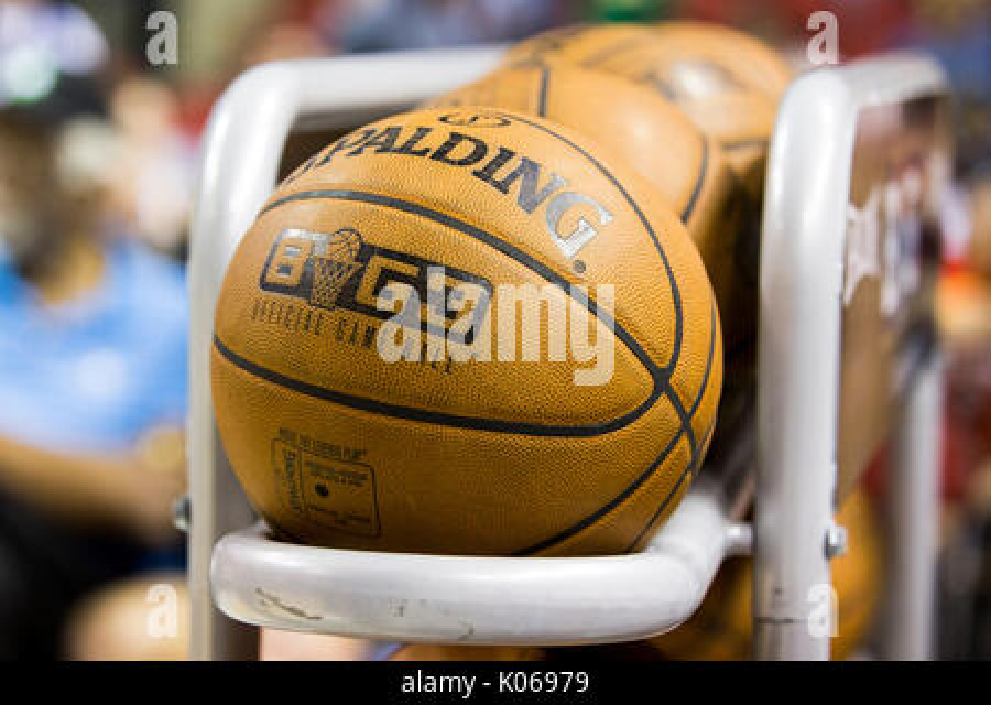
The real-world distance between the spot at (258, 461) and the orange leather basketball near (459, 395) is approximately 4.4 inches.
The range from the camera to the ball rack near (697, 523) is 35.0 inches.
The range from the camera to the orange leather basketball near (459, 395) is 31.5 inches.
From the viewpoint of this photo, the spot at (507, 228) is 32.2 inches away.
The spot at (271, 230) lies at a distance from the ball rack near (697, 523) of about 10.3 inches.
